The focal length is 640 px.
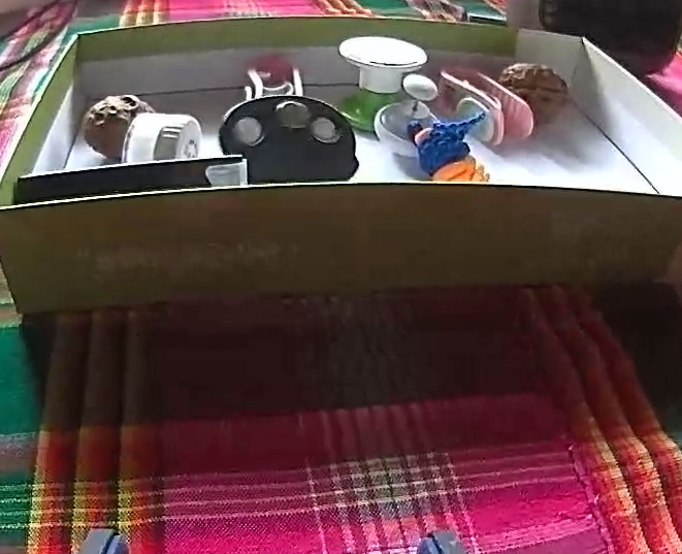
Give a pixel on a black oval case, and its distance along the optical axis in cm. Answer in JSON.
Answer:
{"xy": [289, 142], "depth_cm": 20.7}

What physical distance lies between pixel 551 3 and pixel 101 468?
1.123ft

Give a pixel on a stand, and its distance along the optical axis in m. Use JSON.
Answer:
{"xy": [382, 60], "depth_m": 0.236}

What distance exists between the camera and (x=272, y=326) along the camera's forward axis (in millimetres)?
169

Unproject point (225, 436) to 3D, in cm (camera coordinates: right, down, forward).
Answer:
(-2.6, 3.7, 14.1)

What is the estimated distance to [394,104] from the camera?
23.8cm

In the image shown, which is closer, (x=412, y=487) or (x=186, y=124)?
(x=412, y=487)

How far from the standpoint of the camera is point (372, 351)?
16.6 centimetres

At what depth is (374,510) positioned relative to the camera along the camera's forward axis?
0.426ft

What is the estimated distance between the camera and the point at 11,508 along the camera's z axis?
0.120 m

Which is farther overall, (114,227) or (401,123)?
(401,123)

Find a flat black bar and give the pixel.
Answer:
(129, 184)

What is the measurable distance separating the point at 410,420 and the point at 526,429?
30 mm

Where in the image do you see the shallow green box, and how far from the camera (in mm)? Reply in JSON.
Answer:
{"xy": [356, 246], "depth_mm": 169}

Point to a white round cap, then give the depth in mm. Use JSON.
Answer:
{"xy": [162, 134], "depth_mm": 192}

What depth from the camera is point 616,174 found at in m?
0.255

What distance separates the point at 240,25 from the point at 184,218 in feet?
0.479

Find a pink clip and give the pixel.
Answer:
(485, 108)

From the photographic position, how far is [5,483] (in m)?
0.125

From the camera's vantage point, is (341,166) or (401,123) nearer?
(341,166)

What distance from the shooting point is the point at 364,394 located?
6.08 inches

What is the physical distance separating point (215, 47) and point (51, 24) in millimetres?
189

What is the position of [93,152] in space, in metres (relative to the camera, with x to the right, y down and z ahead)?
(-0.095, -0.051, 0.233)
